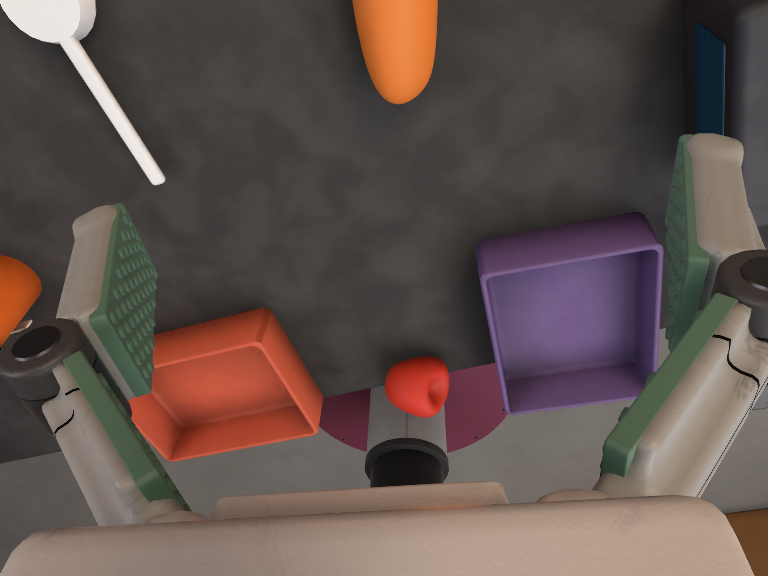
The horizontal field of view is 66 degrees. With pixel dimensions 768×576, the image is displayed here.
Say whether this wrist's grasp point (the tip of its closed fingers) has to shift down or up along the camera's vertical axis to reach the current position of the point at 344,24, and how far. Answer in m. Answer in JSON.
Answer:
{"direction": "up", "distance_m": 0.158}

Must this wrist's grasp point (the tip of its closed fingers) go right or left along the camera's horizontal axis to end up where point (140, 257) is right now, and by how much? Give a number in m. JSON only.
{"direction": "left", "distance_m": 0.067}

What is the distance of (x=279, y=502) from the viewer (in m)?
0.07

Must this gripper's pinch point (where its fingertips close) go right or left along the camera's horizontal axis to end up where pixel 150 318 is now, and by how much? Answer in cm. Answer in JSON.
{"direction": "left", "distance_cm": 6.1}

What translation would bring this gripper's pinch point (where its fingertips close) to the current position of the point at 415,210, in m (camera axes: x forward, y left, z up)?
(0.337, -0.024, 0.044)

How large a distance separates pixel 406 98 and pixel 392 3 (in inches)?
2.39

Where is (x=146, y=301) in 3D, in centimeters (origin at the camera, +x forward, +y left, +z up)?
(15.2, 6.1, -0.3)

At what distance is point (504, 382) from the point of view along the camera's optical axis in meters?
0.55

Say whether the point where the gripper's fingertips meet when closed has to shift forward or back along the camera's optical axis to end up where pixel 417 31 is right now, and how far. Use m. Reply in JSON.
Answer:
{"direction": "forward", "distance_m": 0.202}

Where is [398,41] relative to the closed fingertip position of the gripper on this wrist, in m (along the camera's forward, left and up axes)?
(0.201, -0.006, 0.128)

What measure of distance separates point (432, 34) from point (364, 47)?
4.3 centimetres

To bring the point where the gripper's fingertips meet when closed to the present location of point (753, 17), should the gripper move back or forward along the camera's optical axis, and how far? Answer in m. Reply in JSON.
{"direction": "forward", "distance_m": 0.152}

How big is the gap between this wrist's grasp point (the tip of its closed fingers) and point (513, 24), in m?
0.30

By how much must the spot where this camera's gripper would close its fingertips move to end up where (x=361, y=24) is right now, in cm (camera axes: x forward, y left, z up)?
(20.8, 1.6, 14.1)

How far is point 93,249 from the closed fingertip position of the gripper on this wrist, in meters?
0.07

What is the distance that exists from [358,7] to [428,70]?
0.06 meters

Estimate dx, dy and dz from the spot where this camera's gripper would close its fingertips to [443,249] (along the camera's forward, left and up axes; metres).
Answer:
(0.361, -0.049, 0.013)

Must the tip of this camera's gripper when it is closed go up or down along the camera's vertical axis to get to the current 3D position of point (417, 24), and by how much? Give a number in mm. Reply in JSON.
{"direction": "up", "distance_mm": 137}

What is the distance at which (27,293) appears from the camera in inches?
21.14

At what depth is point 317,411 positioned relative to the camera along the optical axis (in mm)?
615
